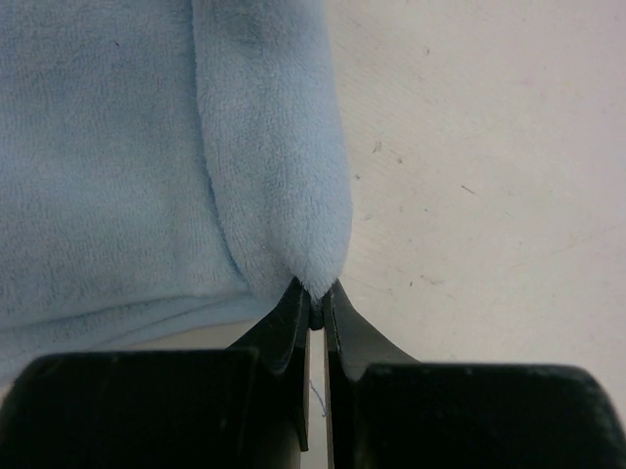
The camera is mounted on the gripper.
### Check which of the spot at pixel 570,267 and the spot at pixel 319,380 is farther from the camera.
spot at pixel 570,267

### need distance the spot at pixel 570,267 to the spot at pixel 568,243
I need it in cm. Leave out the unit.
1.6

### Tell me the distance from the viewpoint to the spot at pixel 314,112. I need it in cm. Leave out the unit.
14.2

